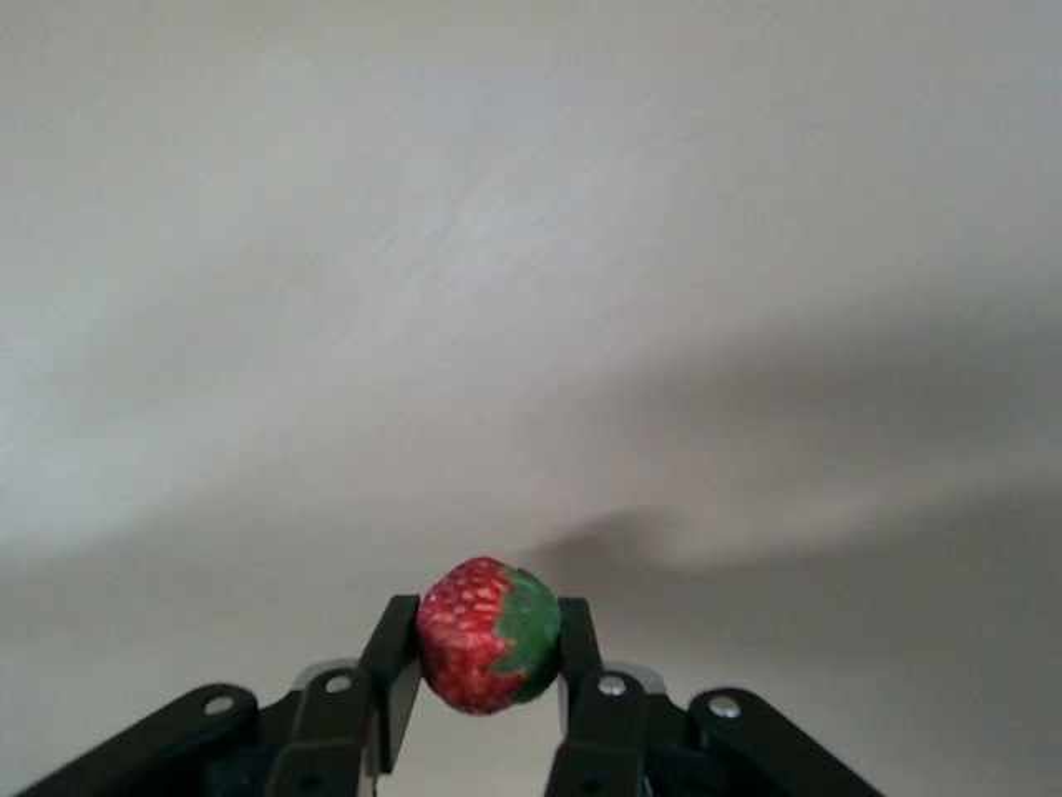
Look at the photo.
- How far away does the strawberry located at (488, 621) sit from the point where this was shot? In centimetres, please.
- 13.1 centimetres
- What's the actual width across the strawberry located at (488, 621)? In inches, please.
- 1.2 inches
